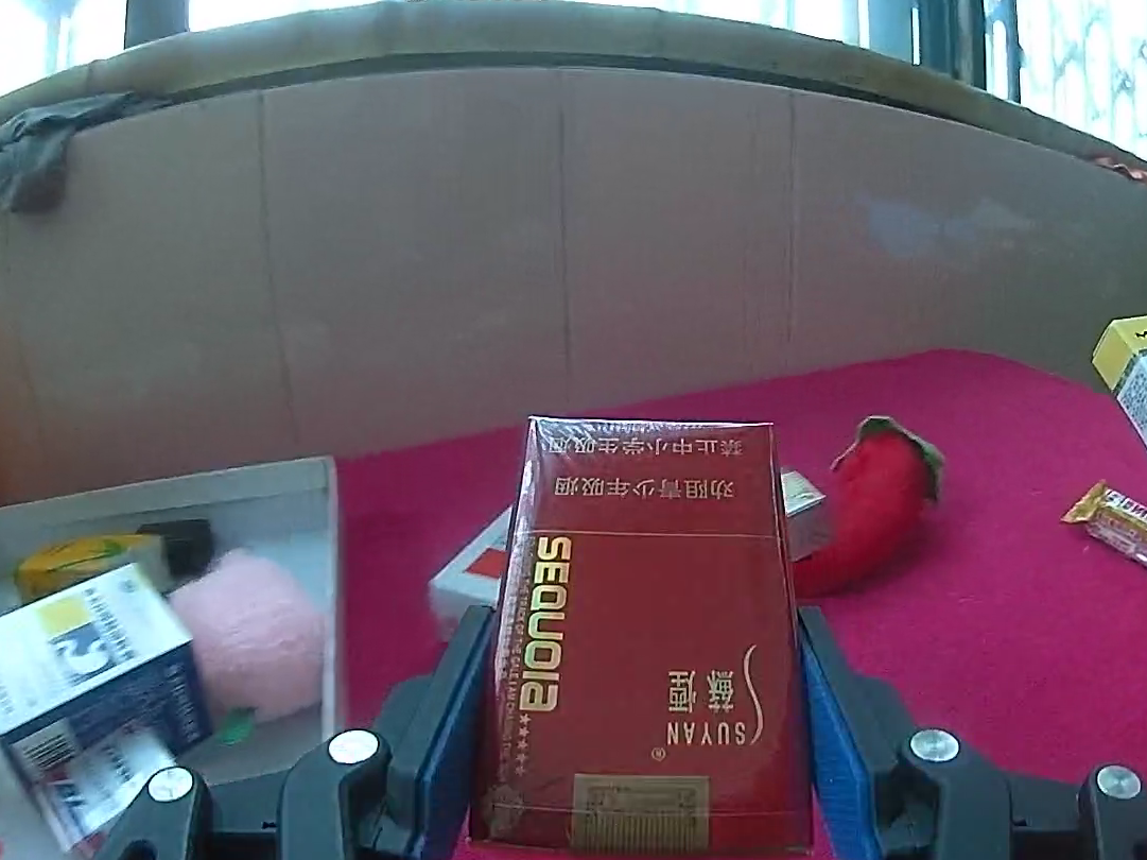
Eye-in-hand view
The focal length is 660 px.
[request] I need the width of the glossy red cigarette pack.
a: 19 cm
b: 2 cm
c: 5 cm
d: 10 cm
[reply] c
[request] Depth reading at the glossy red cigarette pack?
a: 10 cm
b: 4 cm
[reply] a
